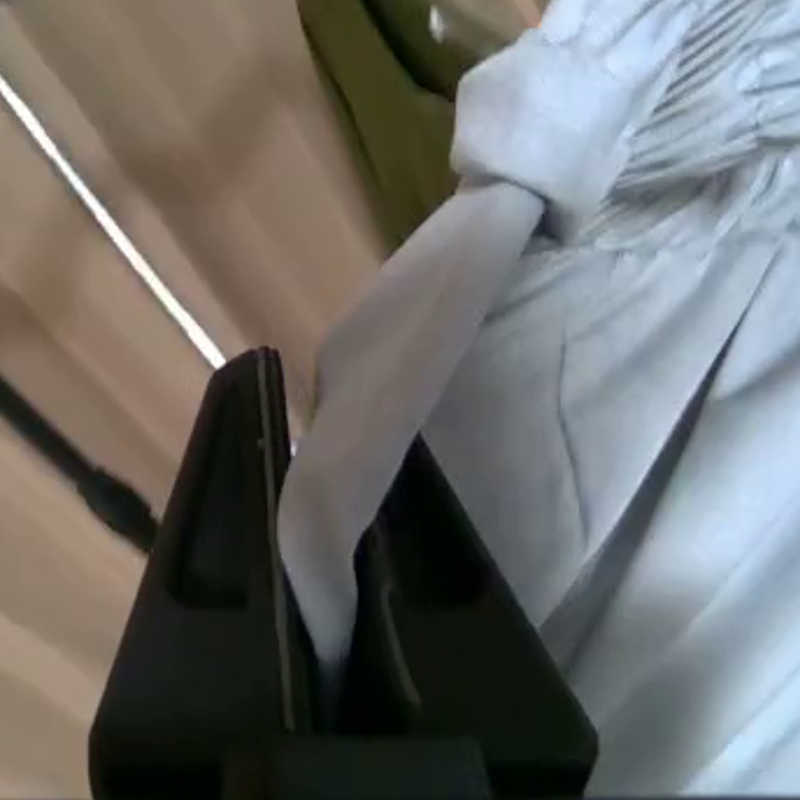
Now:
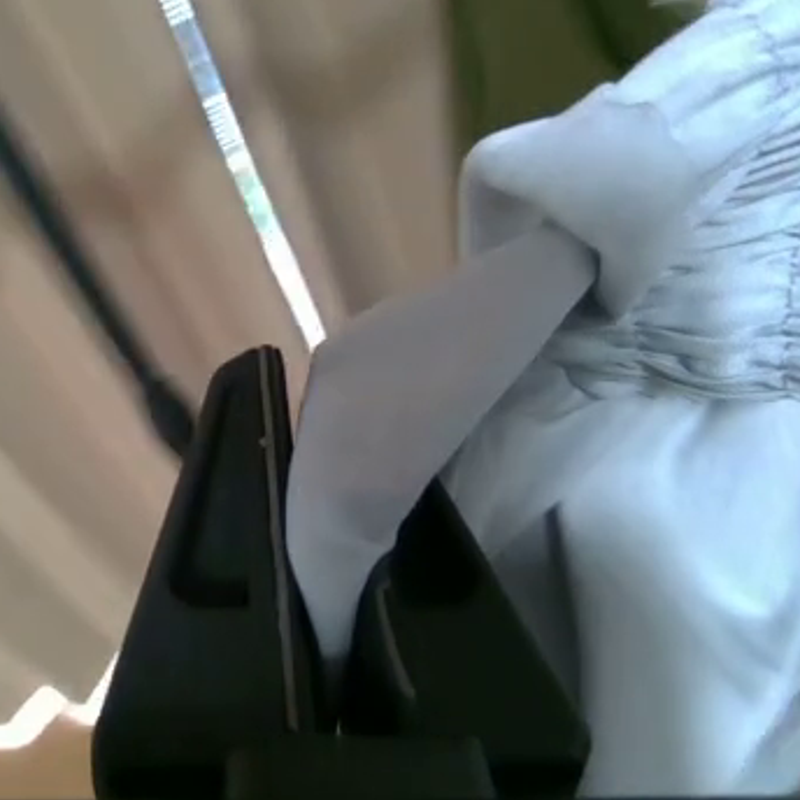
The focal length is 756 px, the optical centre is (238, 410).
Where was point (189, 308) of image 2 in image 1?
[115, 399]
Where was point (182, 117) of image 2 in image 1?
[66, 222]
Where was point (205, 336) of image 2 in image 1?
[138, 421]
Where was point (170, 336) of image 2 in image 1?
[104, 430]
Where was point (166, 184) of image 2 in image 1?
[63, 290]
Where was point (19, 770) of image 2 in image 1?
out of view
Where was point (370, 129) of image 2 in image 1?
[239, 194]
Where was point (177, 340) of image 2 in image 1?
[112, 433]
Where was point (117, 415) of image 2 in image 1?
[72, 519]
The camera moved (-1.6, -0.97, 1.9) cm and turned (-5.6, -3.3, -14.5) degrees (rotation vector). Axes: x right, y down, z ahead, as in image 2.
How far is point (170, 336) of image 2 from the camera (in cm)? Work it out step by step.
Same point in image 1: (104, 430)
Lens distortion: small
Without the rotation = (104, 430) rotated by (5.6, 3.3, 14.5) degrees = (156, 328)
Parallax in x = 156 - 170 = -14 px
Pixels from centre = 156 - 238 = -82 px
Depth = (focal length × move right - pixels from centre × move ahead) / parallax = (756 × (-1.6) - (-82) × 1.9) / (-14) = (-1209.6 - (-155.8)) / (-14) = -1053.8 / (-14) = 75.3 cm
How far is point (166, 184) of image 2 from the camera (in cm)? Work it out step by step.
Same point in image 1: (63, 290)
Lens distortion: small
Without the rotation = (63, 290) rotated by (5.6, 3.3, 14.5) degrees = (150, 180)
Parallax in x = 150 - 166 = -16 px
Pixels from centre = 150 - 238 = -88 px
Depth = (focal length × move right - pixels from centre × move ahead) / parallax = (756 × (-1.6) - (-88) × 1.9) / (-16) = (-1209.6 - (-167.2)) / (-16) = -1042.4 / (-16) = 65.2 cm
